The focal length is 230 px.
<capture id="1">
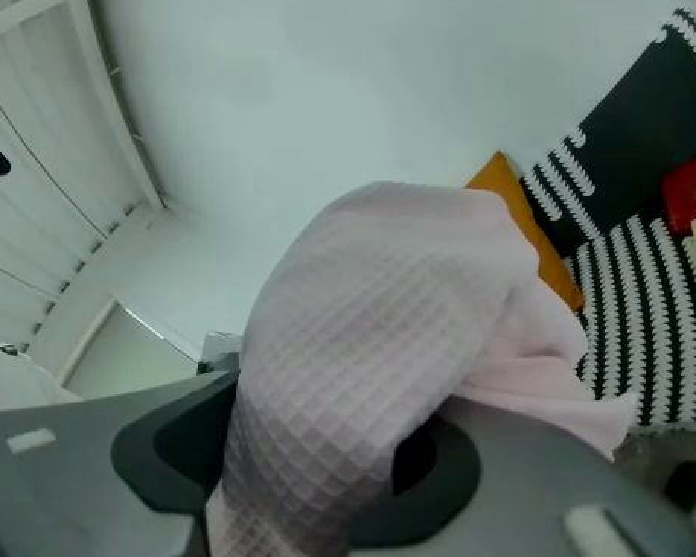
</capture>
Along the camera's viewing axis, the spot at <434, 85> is 0.61m out.
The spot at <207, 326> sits 1.80m from the camera.
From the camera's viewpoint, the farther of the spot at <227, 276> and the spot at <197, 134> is the spot at <227, 276>.
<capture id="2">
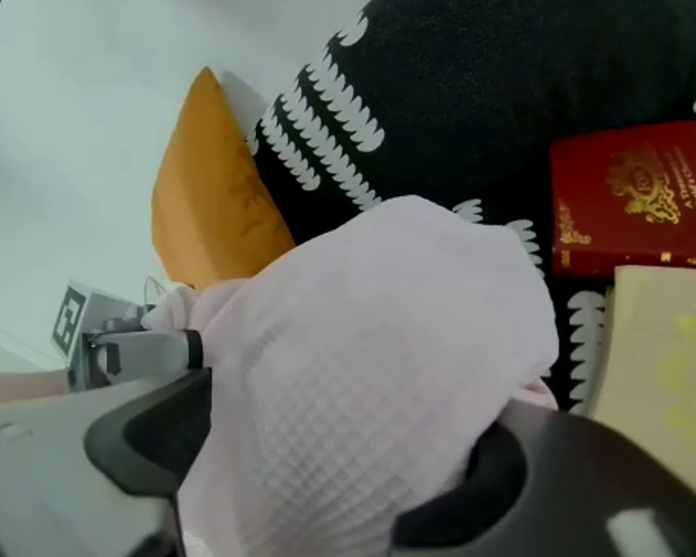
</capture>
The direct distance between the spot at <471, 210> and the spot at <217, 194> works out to 0.40m.
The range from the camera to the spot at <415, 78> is 0.22m.
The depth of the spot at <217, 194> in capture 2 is 0.31m.
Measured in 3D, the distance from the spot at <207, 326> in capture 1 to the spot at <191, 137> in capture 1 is 1.56m.
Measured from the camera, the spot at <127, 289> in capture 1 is 1.61m away.
